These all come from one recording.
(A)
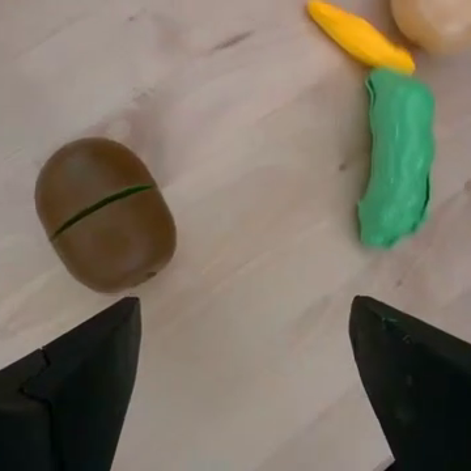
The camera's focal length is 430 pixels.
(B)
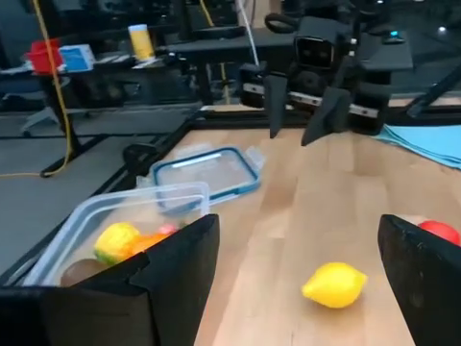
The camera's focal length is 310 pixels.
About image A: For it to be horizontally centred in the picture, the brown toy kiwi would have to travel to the right.
